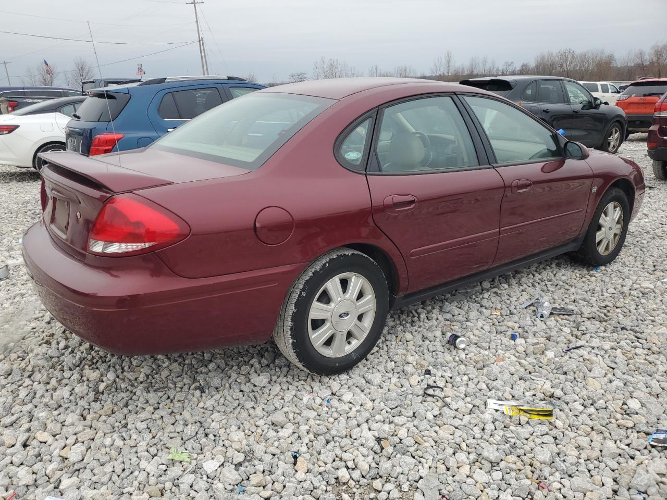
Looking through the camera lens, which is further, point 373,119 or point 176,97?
point 176,97

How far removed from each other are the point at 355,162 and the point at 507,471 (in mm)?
1724

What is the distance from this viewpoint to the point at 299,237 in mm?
2658

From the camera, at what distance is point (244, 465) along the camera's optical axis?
2.46 meters

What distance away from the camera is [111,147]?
6.36 m

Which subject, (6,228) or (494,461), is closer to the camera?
(494,461)

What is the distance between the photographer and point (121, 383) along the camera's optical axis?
3.06m

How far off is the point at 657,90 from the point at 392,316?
13815 mm

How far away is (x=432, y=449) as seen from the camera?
2.55 m

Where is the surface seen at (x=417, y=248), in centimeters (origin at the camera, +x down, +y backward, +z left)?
(-1, -321, -50)

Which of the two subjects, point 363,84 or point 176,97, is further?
point 176,97

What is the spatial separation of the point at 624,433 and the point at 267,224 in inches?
80.7

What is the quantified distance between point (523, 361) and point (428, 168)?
52.6 inches

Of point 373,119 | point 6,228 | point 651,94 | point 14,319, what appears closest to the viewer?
point 373,119

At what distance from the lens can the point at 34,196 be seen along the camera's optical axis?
8.48 meters

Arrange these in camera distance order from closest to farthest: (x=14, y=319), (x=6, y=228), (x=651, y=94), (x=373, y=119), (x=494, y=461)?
(x=494, y=461), (x=373, y=119), (x=14, y=319), (x=6, y=228), (x=651, y=94)

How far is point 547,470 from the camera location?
2.42 meters

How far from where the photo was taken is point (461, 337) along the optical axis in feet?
11.5

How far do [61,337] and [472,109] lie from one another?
317 centimetres

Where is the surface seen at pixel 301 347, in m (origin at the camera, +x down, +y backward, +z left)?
(0.52, -2.86, 0.17)

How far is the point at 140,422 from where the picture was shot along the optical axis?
9.00ft

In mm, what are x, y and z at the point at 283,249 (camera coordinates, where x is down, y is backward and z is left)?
(-4, -2619, 247)

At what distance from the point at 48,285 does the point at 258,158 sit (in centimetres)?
121
